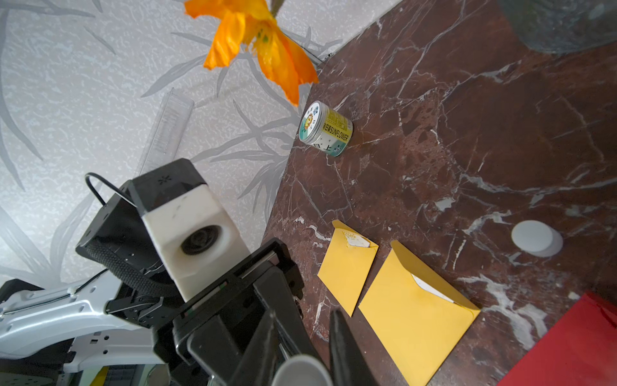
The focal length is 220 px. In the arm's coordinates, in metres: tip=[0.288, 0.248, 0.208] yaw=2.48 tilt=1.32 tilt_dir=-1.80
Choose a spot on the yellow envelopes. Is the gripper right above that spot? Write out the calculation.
Yellow envelopes: at (411, 324)
Where the gripper would land: (508, 339)
Error right in the picture ≈ -0.085 m
Error up in the picture ≈ 0.016 m
Picture right, in the arm's axes = (cos(yaw), sin(yaw)) = (cos(2.48), sin(2.48)) = (-0.789, 0.614)
Picture up, in the arm's axes = (-sin(yaw), cos(yaw)) = (-0.614, -0.789)
Move = error right × picture right + error up × picture up = -0.085 × (-0.789, 0.614) + 0.016 × (-0.614, -0.789) = (0.057, -0.065) m
Goal = tip + move = (0.288, 0.248) + (0.057, -0.065) = (0.345, 0.183) m
Distance to move = √(0.057² + (-0.065)²) = 0.086 m
Lined up (within 0.02 m)? 0.086 ≥ 0.02, so no
